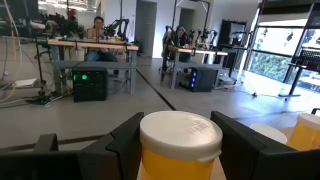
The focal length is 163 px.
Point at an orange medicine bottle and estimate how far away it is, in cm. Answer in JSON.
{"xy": [180, 150], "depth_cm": 6.7}
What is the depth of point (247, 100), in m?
3.13
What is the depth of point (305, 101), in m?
3.41
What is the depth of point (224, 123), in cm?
8.5
